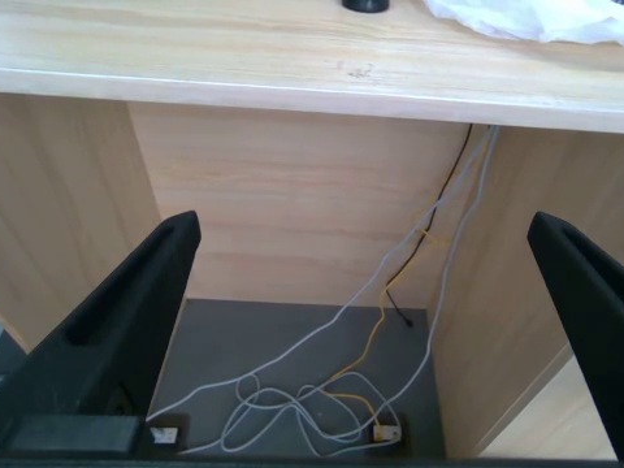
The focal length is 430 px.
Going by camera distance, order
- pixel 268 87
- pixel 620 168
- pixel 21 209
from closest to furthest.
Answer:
pixel 268 87 → pixel 620 168 → pixel 21 209

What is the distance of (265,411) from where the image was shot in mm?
1111

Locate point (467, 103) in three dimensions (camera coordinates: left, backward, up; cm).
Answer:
(-11.5, -31.6, 9.6)

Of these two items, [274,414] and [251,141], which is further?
[274,414]

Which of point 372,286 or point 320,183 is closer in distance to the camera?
point 320,183

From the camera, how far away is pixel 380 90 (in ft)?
1.06

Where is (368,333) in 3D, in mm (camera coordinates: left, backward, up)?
(-166, -1246, -287)

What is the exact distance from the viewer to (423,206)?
1.03 meters

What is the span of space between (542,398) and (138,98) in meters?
0.70

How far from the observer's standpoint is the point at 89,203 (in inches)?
30.90

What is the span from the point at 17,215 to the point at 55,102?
0.19 meters

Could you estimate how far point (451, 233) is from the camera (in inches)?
42.03

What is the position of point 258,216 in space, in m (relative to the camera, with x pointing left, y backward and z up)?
(0.130, -1.082, 0.043)

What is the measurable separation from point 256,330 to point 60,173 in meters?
0.70

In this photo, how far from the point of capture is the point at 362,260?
116.9 centimetres

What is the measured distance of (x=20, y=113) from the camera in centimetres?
61.5

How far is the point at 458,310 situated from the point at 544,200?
0.42 metres

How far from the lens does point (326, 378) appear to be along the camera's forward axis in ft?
3.81

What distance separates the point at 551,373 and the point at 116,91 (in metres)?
0.66

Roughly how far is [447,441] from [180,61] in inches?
41.28

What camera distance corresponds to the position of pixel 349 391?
1.14 meters

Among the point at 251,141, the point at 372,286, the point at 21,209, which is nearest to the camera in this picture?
the point at 21,209

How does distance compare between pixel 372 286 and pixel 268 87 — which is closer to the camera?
pixel 268 87
